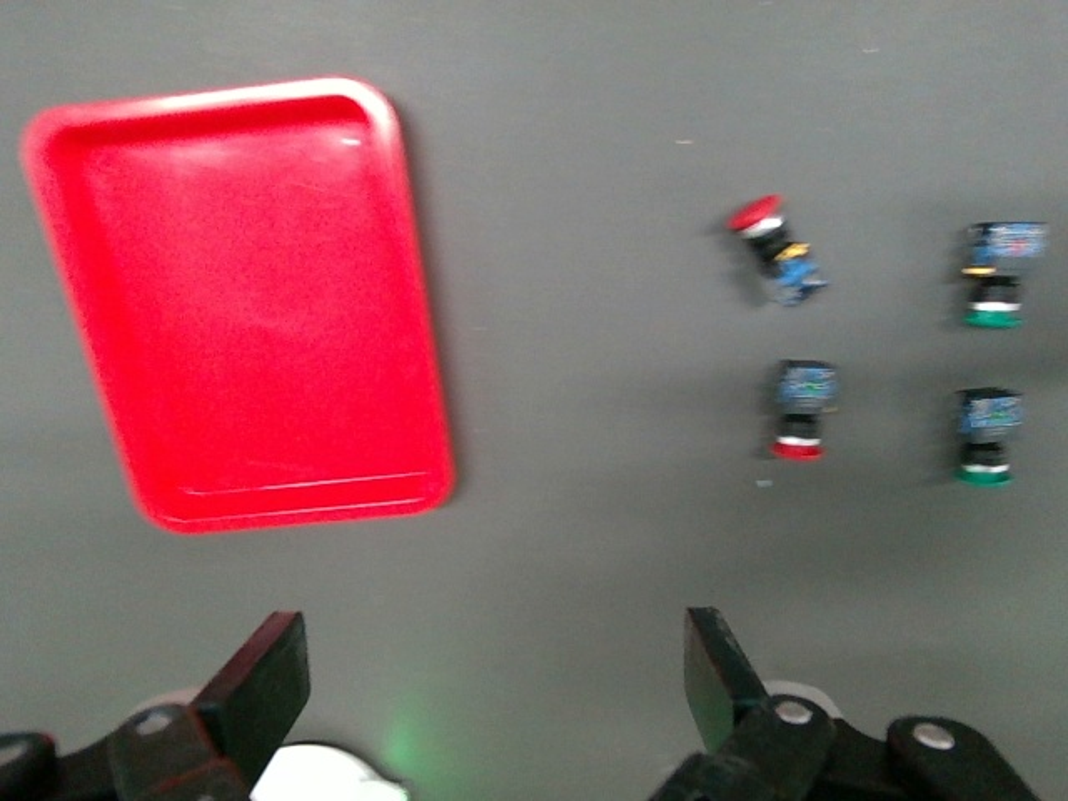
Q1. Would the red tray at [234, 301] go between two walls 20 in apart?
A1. Yes.

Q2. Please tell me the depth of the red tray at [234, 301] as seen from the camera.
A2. Around 20.0 in.

